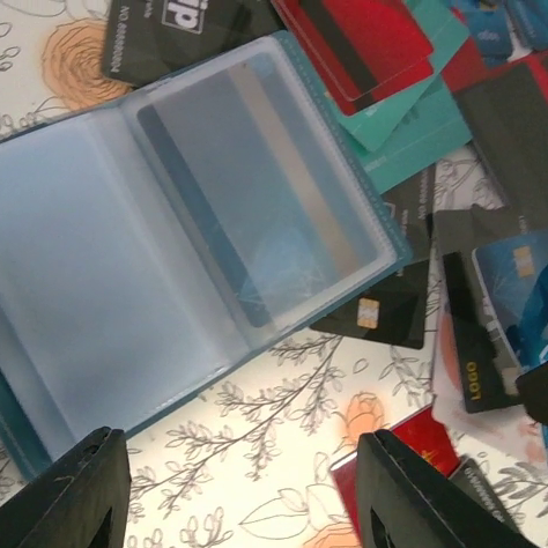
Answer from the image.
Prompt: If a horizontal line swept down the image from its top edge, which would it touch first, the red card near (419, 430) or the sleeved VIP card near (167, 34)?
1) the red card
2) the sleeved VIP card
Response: 2) the sleeved VIP card

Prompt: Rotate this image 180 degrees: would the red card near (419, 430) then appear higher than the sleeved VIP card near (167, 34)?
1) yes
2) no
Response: 1) yes

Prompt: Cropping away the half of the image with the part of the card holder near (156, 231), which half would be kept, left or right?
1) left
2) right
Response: 2) right

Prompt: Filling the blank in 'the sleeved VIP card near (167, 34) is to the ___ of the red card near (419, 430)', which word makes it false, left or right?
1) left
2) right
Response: 2) right

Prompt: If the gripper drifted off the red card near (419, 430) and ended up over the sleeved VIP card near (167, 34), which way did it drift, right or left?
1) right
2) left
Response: 2) left

